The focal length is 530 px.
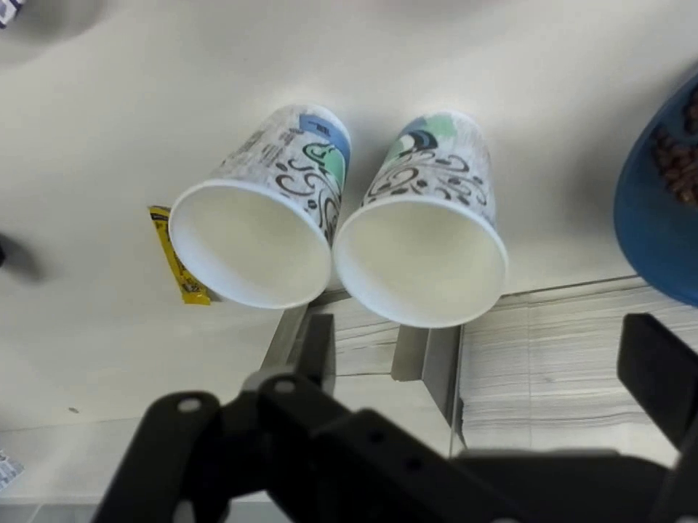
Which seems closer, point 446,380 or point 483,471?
point 483,471

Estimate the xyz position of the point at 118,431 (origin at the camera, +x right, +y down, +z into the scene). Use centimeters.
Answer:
(-29.6, 22.0, 70.7)

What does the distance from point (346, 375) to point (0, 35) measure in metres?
0.325

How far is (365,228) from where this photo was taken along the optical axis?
270mm

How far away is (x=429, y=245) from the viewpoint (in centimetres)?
28.5

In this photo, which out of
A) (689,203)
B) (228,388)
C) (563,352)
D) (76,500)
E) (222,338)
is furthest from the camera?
(76,500)

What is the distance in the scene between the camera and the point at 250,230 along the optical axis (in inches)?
12.97

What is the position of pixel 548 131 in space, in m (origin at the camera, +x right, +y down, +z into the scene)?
(0.124, -0.081, 0.325)

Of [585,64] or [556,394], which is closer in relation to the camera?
[585,64]

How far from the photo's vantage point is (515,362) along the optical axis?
38.3 cm

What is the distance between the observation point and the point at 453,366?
0.395 m

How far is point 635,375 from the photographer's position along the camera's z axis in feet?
0.478

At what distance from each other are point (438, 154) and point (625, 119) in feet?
0.412

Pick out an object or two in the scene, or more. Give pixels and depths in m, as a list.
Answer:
- matching paper cup (423, 225): 0.273 m

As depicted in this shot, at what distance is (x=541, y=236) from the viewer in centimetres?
38.1

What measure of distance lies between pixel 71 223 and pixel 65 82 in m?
0.143

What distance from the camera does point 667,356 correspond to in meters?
0.128

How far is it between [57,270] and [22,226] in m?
0.055
